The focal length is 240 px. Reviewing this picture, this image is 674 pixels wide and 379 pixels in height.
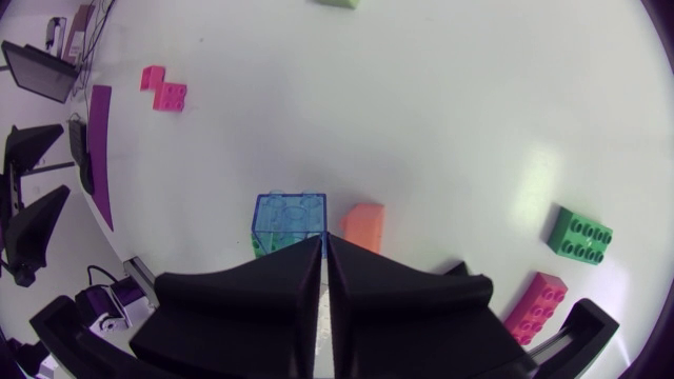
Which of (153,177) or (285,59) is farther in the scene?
(153,177)

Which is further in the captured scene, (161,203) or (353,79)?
(161,203)

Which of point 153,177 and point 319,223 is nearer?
point 319,223

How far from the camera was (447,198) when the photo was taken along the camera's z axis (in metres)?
0.15

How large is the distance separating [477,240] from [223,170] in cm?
22.1

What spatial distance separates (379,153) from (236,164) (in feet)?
0.41

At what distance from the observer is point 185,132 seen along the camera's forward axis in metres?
0.23

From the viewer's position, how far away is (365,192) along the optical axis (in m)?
0.17

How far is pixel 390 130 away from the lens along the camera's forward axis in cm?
15.3

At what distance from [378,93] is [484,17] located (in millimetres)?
102

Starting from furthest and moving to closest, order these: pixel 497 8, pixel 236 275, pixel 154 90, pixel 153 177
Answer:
pixel 153 177 > pixel 154 90 > pixel 497 8 > pixel 236 275

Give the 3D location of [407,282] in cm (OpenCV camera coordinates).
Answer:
(2.1, 2.8, 5.6)

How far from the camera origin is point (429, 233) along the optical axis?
0.15 m

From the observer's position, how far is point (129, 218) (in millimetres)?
335

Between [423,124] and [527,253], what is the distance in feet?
0.41

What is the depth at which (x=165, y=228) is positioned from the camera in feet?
0.90

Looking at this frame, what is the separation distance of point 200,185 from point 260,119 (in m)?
0.10

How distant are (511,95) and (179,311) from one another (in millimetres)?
196

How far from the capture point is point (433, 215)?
5.94 inches

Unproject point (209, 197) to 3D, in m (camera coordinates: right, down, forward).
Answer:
(-0.123, 0.021, 0.225)

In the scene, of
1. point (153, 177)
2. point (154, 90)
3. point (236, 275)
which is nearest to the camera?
point (236, 275)

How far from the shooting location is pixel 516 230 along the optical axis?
0.13 metres

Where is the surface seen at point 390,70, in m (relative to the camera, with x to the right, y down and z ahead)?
(0.042, -0.072, 0.146)
